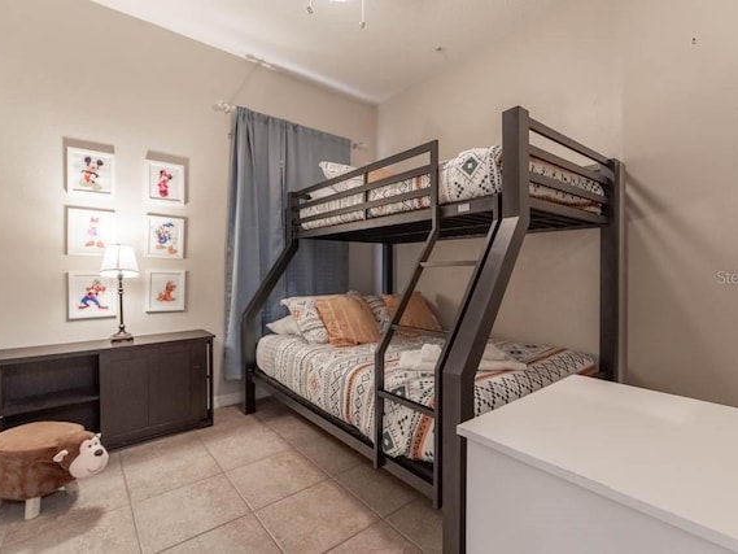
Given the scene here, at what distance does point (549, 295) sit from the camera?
2.45 metres

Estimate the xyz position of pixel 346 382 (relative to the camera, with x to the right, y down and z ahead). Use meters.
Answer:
(-0.11, 0.55, 1.85)

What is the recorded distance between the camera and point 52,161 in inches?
91.5

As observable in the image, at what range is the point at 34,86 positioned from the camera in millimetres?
2283

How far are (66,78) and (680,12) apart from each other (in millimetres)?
3686

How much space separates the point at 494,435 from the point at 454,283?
220 cm

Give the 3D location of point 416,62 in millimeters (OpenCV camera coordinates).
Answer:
(421, -1864, 3080)

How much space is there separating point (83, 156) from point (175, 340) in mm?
1353

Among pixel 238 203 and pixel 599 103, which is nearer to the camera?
pixel 599 103

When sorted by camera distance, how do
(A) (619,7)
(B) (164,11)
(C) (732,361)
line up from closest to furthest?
(C) (732,361) < (A) (619,7) < (B) (164,11)

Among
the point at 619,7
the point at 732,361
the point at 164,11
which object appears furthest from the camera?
the point at 164,11

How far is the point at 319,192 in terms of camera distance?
9.96ft

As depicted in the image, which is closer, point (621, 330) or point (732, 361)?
point (732, 361)

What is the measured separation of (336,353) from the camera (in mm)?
2238

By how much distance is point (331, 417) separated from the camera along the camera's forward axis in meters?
2.02

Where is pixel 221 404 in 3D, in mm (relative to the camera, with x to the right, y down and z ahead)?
(-1220, 1053, 2980)

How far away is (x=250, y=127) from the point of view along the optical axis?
3.00 metres

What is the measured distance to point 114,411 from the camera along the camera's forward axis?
223 cm

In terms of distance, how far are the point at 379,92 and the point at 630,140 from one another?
2377 millimetres

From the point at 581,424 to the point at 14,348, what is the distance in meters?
3.01

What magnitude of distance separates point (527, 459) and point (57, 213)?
2.93m

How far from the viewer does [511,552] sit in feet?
2.90

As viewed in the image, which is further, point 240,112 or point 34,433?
point 240,112
